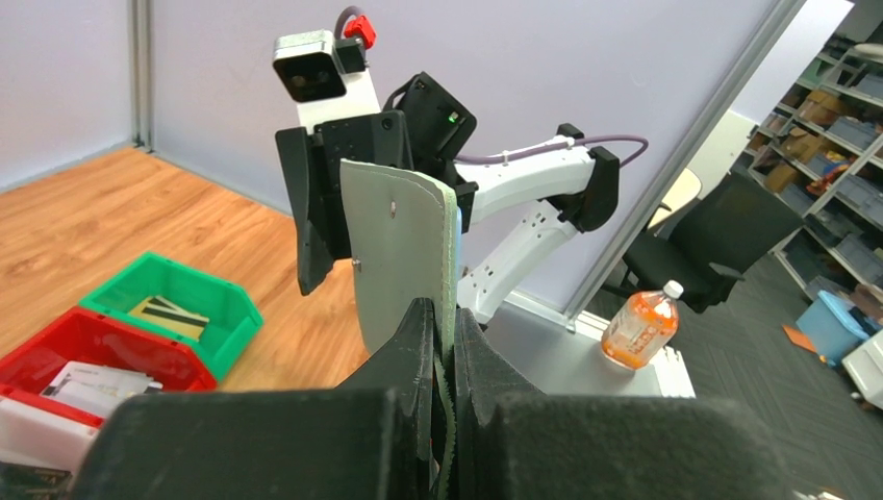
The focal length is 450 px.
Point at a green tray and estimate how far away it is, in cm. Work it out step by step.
Position in the image: (154, 275)
Edge pixels: (119, 273), (247, 344)
Span in the image = √((247 − 119)² + (344 − 273)²) = 146 px
Real span ≈ 18.6 cm
Distance from the camera = focal length × real span / span in the image = 450 × 18.6 / 146 = 57.3 cm
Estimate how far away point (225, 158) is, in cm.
98.2
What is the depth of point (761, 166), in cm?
571.2
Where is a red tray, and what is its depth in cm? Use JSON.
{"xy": [83, 338], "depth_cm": 53.0}
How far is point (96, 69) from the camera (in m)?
0.81
